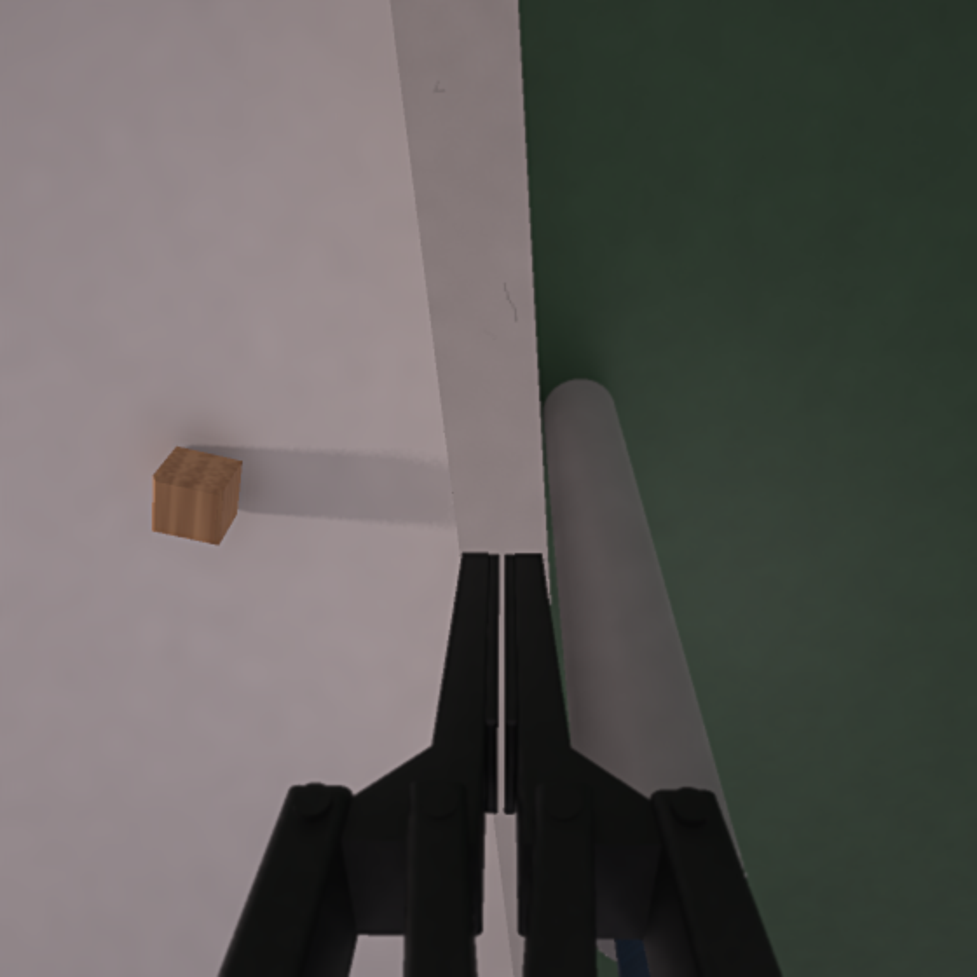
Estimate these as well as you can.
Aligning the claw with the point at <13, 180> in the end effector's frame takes 152 millimeters left and 51 millimeters up.
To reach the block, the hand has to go left.
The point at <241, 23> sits 180 millimeters from the gripper's fingertips.
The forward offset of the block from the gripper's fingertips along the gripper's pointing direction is 111 millimeters.
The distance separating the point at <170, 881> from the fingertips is 391 millimeters.
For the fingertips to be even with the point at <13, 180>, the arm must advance 137 millimeters.
